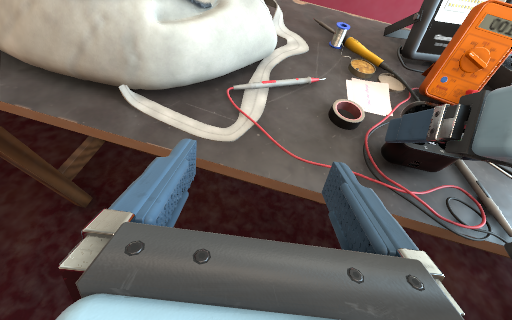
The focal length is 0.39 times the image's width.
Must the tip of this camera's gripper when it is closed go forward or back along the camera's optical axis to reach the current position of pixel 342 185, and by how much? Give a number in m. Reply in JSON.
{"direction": "back", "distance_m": 0.028}

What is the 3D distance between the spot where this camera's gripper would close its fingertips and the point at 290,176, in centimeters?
10.5

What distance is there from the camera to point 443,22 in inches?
15.49

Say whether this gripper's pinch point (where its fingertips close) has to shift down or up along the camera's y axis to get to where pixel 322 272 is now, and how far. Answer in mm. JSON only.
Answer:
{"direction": "down", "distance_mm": 26}

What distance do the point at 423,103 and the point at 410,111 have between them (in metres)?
0.019

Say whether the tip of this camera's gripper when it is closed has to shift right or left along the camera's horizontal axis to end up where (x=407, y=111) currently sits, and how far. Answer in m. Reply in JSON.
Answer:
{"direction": "right", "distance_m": 0.175}

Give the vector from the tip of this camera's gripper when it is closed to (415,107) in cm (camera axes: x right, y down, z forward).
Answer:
(18.8, -6.9, 10.4)

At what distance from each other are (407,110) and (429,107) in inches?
1.14

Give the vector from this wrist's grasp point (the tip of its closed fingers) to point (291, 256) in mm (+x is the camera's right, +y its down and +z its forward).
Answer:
(6, 23, -91)

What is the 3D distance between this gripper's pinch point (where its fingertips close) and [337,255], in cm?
9.4

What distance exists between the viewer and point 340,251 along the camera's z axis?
0.067 meters

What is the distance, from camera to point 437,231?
0.247 meters

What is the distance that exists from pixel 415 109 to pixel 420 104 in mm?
17

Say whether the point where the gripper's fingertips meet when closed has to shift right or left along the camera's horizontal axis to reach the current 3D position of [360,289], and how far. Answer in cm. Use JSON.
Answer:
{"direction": "right", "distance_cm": 2.3}

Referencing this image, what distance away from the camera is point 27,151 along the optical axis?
0.635 metres

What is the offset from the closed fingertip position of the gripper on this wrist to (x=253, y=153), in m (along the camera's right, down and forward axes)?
(-0.008, -0.014, 0.109)

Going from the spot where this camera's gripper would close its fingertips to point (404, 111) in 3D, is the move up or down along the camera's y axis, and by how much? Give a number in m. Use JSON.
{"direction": "up", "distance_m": 0.064}

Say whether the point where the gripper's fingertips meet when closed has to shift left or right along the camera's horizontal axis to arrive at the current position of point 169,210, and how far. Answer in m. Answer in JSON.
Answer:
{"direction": "left", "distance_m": 0.048}

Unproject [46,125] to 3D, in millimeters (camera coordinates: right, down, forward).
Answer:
(-1108, -182, 1125)

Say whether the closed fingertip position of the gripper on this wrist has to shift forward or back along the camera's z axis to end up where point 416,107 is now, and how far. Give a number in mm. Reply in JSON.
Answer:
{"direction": "forward", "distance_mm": 104}
